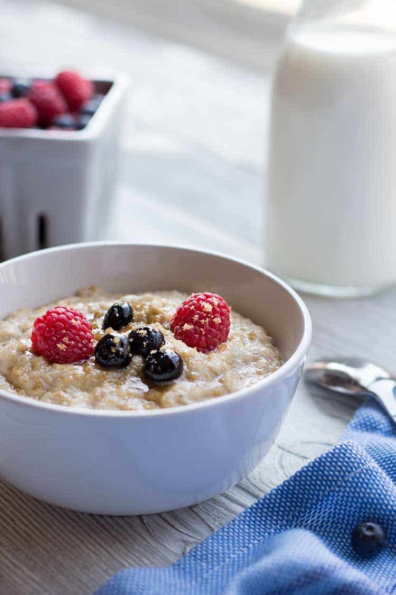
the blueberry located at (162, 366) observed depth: 16 inches
